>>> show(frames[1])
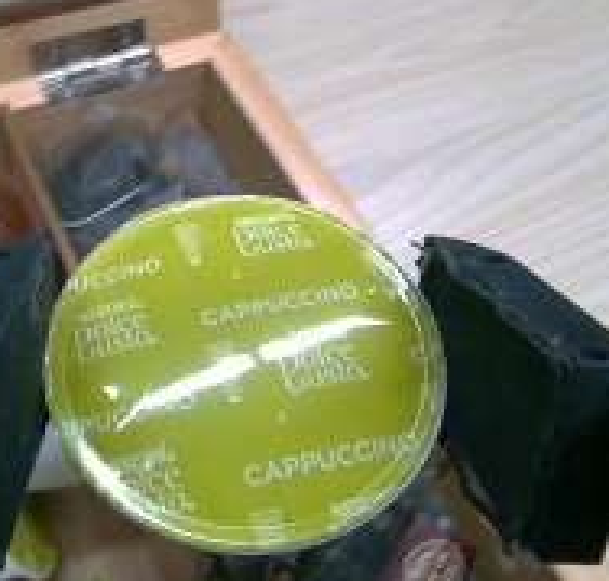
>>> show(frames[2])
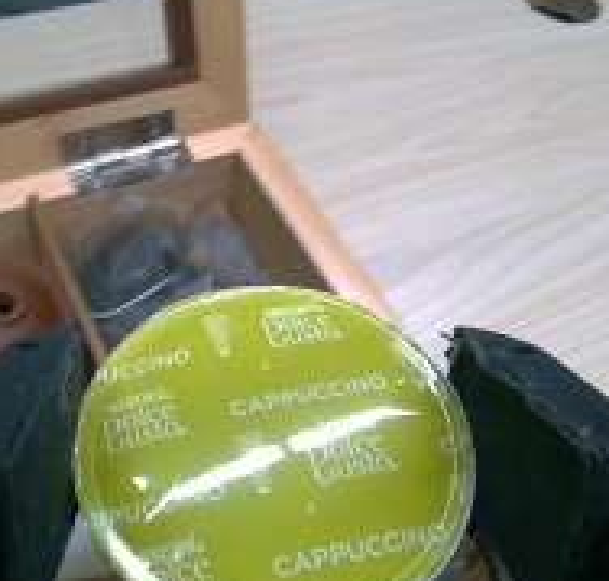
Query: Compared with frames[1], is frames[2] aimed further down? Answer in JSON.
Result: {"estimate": "no"}
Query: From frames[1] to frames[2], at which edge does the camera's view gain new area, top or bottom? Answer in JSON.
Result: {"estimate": "top"}
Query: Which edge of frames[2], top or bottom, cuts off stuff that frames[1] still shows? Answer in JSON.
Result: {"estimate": "bottom"}
